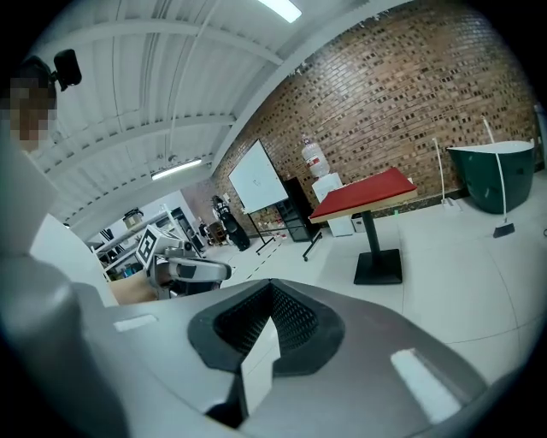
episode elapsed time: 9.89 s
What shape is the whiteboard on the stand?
Rectangular

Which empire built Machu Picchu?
The Inca Empire

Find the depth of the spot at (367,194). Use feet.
2.1

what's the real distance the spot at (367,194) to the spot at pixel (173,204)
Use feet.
19.3

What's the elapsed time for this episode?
9.89 s

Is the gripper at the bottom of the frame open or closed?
I can't tell for sure, since its jaws aren't clearly visible.

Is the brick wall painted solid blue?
No, it isn't

